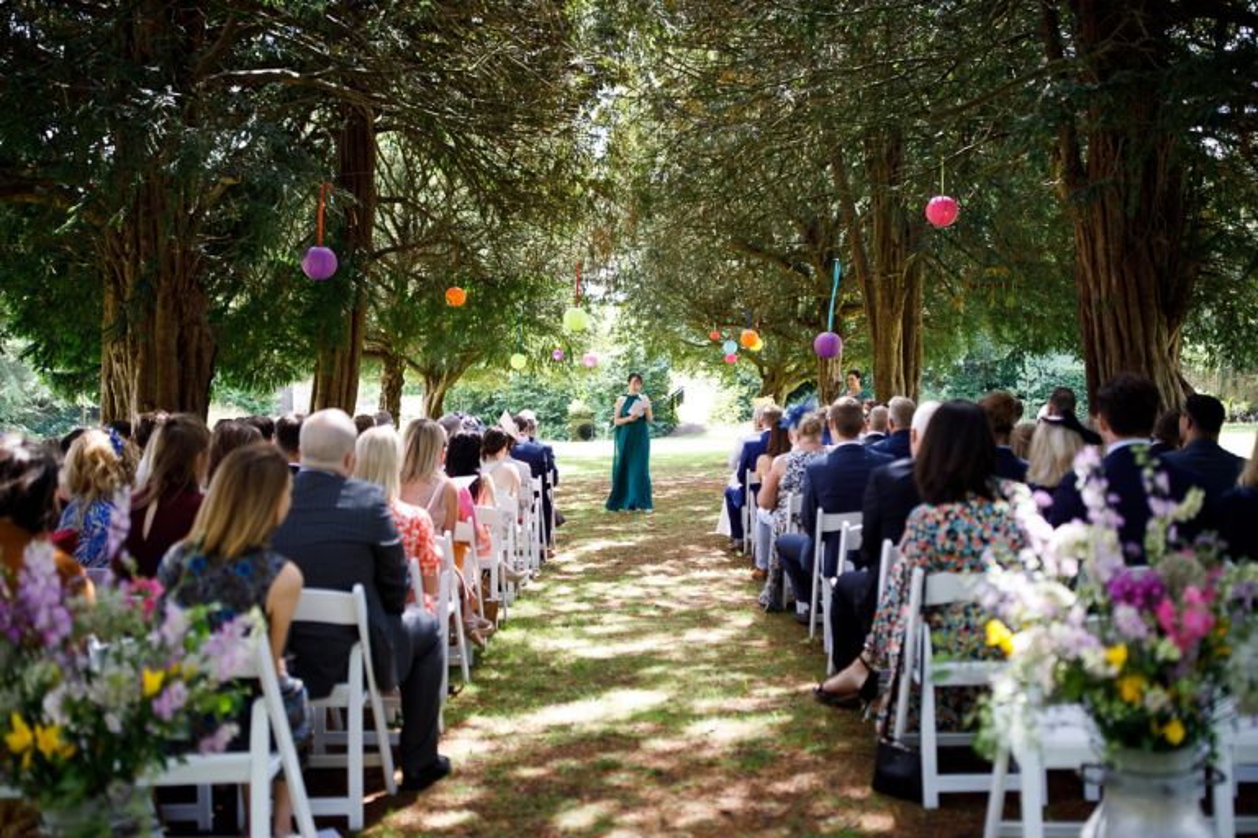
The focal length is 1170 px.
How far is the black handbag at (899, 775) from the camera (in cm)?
478.1
